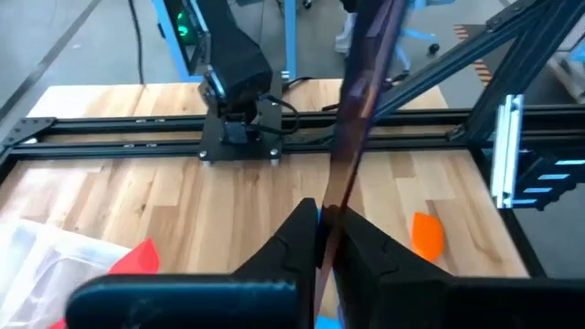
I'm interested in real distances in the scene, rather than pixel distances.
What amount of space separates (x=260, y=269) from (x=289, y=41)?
5.644 ft

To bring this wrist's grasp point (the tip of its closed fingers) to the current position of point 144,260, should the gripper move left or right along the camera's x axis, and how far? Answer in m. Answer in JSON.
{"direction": "left", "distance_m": 0.155}

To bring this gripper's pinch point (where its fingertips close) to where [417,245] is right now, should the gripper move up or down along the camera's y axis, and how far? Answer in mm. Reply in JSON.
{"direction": "down", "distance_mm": 80}

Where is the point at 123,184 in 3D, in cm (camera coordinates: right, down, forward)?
(-25.6, 2.6, 44.1)

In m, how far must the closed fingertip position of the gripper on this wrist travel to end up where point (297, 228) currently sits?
0.03

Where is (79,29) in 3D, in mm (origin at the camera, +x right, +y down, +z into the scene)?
(-1886, -1201, 2561)

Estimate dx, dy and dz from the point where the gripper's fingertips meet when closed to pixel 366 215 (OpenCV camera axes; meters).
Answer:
(0.089, 0.047, 0.295)

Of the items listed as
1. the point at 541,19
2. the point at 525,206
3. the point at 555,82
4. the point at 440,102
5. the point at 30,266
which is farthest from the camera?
the point at 555,82

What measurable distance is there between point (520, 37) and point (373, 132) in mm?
222

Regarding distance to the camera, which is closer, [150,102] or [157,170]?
[157,170]

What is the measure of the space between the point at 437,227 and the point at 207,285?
41.1cm

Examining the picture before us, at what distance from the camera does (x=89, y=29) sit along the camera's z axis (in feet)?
8.39

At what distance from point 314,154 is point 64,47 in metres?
2.88

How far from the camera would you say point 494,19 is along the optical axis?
12.50 inches

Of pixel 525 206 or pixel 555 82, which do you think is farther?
pixel 555 82

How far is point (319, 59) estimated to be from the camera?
218.6cm

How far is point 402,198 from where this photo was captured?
16.49 inches

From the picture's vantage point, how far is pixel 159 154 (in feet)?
1.54

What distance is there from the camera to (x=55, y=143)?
0.47m

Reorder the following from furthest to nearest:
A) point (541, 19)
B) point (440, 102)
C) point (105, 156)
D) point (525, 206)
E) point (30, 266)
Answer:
point (525, 206)
point (440, 102)
point (105, 156)
point (30, 266)
point (541, 19)

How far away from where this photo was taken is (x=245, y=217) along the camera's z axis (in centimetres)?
40.6

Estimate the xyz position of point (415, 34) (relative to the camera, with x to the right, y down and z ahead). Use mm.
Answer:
(996, -1094, 2424)

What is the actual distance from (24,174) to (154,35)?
234.8 centimetres

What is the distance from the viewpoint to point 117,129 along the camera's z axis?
496 mm

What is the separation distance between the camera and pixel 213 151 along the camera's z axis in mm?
450

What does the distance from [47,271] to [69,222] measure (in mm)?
68

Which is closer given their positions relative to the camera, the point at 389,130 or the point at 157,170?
the point at 157,170
